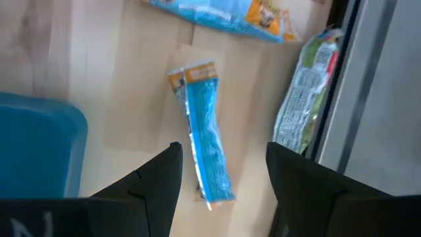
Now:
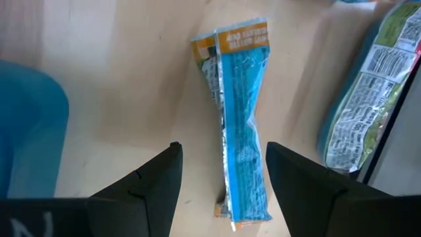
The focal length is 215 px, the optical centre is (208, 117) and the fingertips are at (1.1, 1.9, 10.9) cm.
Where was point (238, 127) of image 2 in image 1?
[200, 132]
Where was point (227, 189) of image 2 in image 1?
[198, 176]
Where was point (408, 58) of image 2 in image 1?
[322, 76]
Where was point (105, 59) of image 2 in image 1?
[110, 89]
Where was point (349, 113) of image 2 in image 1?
[288, 117]
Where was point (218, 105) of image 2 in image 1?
[186, 118]
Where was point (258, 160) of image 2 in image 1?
[220, 155]
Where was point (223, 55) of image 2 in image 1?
[188, 85]
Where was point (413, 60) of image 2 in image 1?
[326, 77]
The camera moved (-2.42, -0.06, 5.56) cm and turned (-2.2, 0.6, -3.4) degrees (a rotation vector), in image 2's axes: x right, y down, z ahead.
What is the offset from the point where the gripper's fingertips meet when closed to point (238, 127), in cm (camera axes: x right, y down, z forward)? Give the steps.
Same point in image 1: (200, 132)
Lens distortion: small
With the camera's turn undone = (200, 132) rotated by (2.2, -0.6, 3.4) degrees = (197, 123)
Shift in x = 197 - 238 = -41 px
Pixels from centre = 197 - 208 = -11 px
Depth = (focal length * move right - pixels from centre * move ahead) / shift = (215 * (-2.42) - (-11) * 5.56) / (-41) = (-520.3 - (-61.16)) / (-41) = -459.14 / (-41) = 11.2 cm
Right of the camera = (x - centre x) * depth / focal length = (238 - 208) * 11.2 / 215 = 1.6 cm
Down from the camera = (y - centre y) * depth / focal length = (127 - 117) * 11.2 / 215 = 0.5 cm
Offset = (right, down, depth) - fingertips = (1.6, 0.5, 11.2) - (1.1, 1.9, 10.9) = (0.5, -1.4, 0.3) cm
Between the fingers? maybe
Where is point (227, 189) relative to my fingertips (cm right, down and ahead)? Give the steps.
Same point in image 1: (198, 176)
Lens distortion: small
With the camera's turn undone = (198, 176) rotated by (2.2, -0.6, 3.4) degrees = (193, 166)
Shift in x = 193 - 227 = -34 px
Pixels from centre = 193 - 208 = -15 px
Depth = (focal length * move right - pixels from centre * move ahead) / shift = (215 * (-2.42) - (-15) * 5.56) / (-34) = (-520.3 - (-83.4)) / (-34) = -436.9 / (-34) = 12.8 cm
Right of the camera = (x - centre x) * depth / focal length = (227 - 208) * 12.8 / 215 = 1.1 cm
Down from the camera = (y - centre y) * depth / focal length = (189 - 117) * 12.8 / 215 = 4.3 cm
Offset = (right, down, depth) - fingertips = (1.1, 4.3, 12.8) - (1.1, 1.9, 10.9) = (0.0, 2.4, 1.9) cm
Between the fingers? no
